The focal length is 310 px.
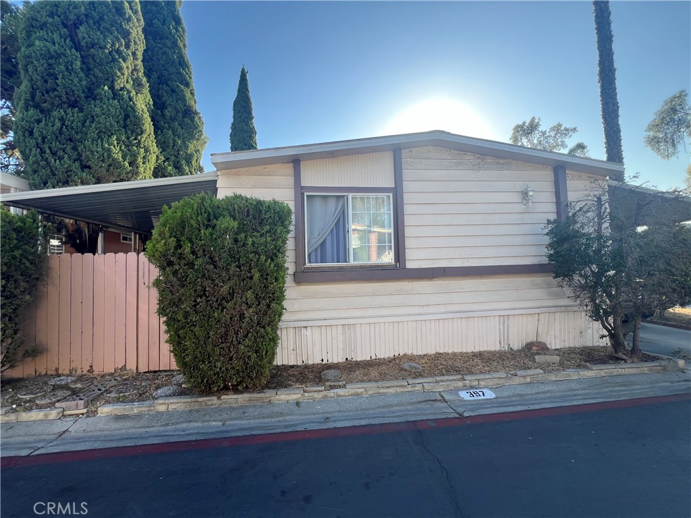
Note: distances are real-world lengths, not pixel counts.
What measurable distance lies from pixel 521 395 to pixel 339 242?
349 cm

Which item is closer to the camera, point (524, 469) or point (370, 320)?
point (524, 469)

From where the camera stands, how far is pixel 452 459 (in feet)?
9.41

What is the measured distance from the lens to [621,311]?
5.07m

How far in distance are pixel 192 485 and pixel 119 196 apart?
5.50m

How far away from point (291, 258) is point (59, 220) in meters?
7.10

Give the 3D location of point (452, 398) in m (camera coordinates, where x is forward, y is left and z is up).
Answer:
(4.08, -1.41, -1.85)

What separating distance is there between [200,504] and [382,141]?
16.9 ft

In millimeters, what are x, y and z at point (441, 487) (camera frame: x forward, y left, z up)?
(2518, -782, -1858)

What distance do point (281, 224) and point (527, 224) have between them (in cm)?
469

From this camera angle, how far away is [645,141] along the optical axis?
11.4 meters

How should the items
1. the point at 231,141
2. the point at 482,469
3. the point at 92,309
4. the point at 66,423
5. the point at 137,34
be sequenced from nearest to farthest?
the point at 482,469 < the point at 66,423 < the point at 92,309 < the point at 137,34 < the point at 231,141

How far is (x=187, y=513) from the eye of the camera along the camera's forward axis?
2.29 m

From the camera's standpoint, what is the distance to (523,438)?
3211 mm

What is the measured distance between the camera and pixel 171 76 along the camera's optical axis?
12117 millimetres

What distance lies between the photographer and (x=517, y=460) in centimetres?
285

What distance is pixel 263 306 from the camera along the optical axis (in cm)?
393

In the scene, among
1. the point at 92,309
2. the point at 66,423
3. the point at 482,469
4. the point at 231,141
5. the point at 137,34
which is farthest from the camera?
the point at 231,141

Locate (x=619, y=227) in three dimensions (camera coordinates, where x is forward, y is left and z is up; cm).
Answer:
(505, -447, 51)

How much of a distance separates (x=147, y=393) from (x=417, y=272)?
4405mm

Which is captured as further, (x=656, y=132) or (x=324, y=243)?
(x=656, y=132)

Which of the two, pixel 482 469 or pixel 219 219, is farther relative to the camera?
pixel 219 219

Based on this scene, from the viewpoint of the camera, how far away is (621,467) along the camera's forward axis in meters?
2.76
